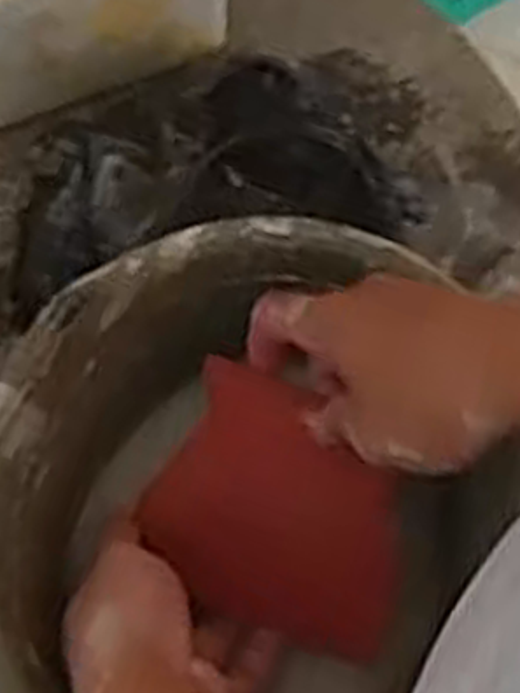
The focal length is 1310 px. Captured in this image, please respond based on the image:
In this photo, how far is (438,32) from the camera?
0.818 meters

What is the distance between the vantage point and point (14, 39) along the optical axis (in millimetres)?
715

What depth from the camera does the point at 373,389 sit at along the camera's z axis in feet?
1.692

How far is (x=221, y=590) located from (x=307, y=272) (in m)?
0.148

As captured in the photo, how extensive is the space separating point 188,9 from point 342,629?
0.357m

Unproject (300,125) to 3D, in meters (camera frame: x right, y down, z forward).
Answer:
(0.023, -0.124, 0.726)

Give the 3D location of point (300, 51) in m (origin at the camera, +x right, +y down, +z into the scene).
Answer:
(0.025, -0.185, 0.809)

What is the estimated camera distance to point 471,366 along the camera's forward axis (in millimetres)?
495

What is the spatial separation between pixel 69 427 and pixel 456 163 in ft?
1.045

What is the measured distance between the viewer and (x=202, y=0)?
2.432 ft

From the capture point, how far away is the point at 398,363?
511 millimetres

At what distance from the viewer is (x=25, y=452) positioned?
0.583m

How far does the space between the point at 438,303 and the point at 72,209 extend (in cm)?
27.4

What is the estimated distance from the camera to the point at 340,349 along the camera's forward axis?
532 millimetres

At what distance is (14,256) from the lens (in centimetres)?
72.9

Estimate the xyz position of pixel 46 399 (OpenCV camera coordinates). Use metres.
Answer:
(-0.094, 0.023, 0.584)

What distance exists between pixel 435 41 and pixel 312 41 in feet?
0.256
